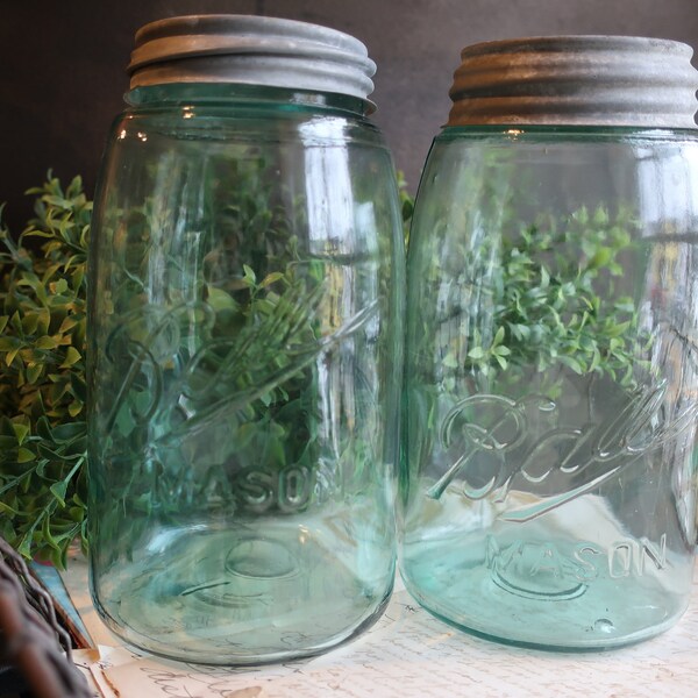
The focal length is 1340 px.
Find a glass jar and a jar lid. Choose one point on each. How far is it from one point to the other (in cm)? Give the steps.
Glass jar: at (246, 346), depth ≈ 49.1 cm
Jar lid: at (250, 55), depth ≈ 45.3 cm
Offset across the image ≈ 9.8 cm
Depth offset = 49.1 - 45.3 = 3.8 cm
Distance = √(offset across the image² + depth offset²) = √(9.8² + 3.8²) = 10.5 cm
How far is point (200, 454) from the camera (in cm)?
50.1
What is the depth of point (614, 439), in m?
0.517
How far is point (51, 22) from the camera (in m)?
0.628
